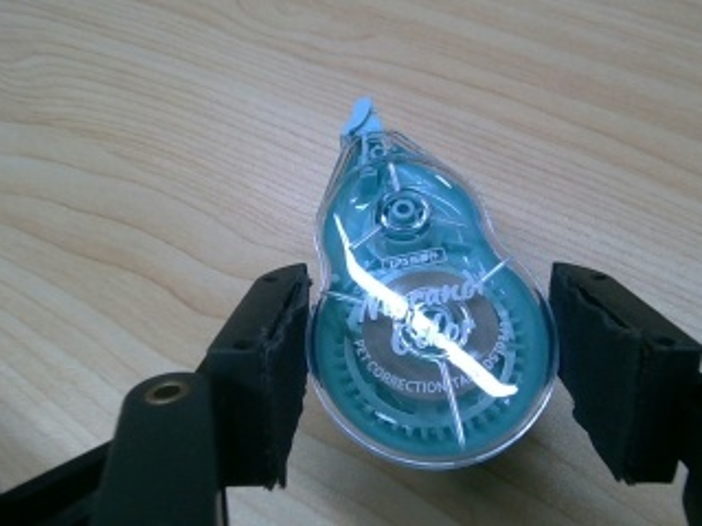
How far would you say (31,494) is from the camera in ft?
0.206

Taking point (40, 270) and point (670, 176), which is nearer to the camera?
point (670, 176)

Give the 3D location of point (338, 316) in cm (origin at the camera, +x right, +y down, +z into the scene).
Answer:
(-0.2, 1.0, 8.5)

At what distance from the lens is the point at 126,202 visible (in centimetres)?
17.5

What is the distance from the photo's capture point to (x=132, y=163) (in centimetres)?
18.3

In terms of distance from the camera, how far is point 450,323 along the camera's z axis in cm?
7.8

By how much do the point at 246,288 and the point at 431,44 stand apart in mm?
118

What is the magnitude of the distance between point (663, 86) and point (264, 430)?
0.566 feet

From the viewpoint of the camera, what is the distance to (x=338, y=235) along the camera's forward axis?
0.091 m

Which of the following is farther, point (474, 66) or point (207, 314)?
point (474, 66)

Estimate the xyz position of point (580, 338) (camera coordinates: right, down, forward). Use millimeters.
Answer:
(42, 14, 83)

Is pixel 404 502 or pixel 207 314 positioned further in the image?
pixel 207 314

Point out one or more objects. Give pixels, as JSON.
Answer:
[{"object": "teal see-through correction tape dispenser", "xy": [422, 318]}]

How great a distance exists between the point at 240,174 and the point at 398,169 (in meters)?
0.093

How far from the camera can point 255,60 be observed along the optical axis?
197 millimetres

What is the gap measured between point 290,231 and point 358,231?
0.071 m

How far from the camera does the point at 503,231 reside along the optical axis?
143mm

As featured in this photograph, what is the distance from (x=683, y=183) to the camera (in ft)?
0.461
